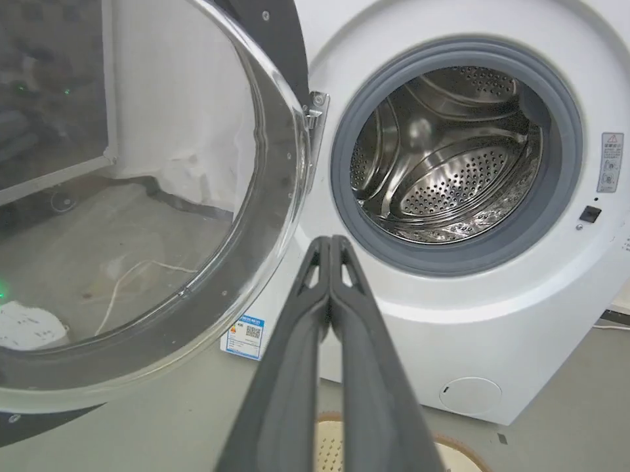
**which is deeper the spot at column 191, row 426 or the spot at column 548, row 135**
the spot at column 191, row 426

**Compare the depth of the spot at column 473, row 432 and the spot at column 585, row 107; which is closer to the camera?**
the spot at column 585, row 107

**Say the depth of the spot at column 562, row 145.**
~38cm

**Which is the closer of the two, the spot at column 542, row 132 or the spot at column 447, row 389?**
the spot at column 542, row 132

